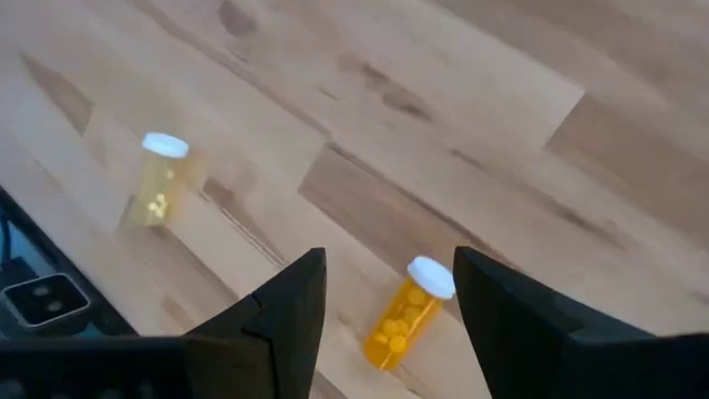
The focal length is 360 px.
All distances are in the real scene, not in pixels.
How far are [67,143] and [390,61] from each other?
284mm

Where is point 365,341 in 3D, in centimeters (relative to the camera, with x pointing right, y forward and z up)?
(0.2, 21.9, -8.7)

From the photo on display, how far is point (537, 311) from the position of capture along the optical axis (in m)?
0.07

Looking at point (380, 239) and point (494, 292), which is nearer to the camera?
point (494, 292)

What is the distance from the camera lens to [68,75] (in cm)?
29.2

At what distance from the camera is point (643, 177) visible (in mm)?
165

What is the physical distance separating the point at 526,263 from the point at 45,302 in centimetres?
33.6

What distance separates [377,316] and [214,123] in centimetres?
16.7

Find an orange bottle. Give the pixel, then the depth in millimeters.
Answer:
[401, 314], 197 millimeters

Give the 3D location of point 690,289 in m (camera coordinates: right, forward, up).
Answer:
(0.151, 0.163, -0.041)

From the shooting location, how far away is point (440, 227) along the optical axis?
0.20m

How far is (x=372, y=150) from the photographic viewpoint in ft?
0.68

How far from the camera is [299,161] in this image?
0.737 ft

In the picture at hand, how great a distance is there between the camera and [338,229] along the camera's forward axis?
0.22 m

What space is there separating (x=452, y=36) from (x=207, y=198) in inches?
7.44

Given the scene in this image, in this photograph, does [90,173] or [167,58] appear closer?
[167,58]

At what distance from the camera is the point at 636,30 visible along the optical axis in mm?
161

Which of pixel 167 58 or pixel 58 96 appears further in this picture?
pixel 58 96
